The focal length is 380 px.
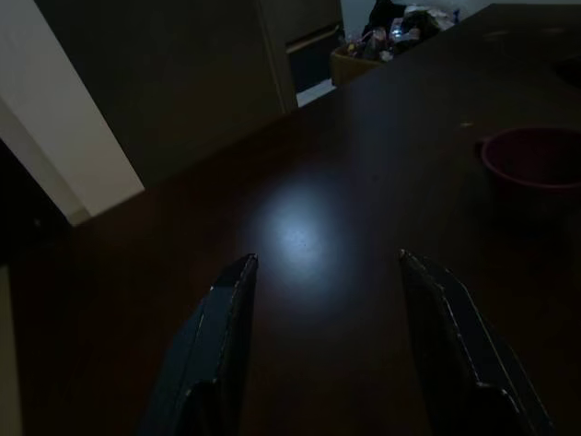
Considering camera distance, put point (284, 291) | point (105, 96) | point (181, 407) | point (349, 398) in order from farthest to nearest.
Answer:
point (105, 96) > point (284, 291) > point (349, 398) > point (181, 407)

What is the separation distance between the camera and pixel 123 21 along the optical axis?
0.824 metres

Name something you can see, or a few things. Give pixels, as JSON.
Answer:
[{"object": "bowl", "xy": [535, 158]}]

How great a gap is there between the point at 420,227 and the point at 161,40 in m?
0.769

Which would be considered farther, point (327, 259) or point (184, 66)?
point (184, 66)

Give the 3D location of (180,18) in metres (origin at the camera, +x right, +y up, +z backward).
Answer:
(-0.252, 0.454, -0.851)

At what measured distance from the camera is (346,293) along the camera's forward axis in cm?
32.2

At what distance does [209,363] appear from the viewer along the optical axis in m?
0.068

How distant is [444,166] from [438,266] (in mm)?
368

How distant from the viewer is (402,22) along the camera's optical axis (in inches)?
56.62

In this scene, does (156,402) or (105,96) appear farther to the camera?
(105,96)

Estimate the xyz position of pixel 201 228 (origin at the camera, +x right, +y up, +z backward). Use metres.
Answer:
(-0.105, -0.012, -0.445)

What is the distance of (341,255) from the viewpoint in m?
0.358

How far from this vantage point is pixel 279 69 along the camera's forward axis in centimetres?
97.5

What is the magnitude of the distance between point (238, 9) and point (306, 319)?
826mm

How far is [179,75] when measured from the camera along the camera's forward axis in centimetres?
88.6

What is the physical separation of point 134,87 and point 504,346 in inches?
37.36

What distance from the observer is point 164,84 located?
88.1cm
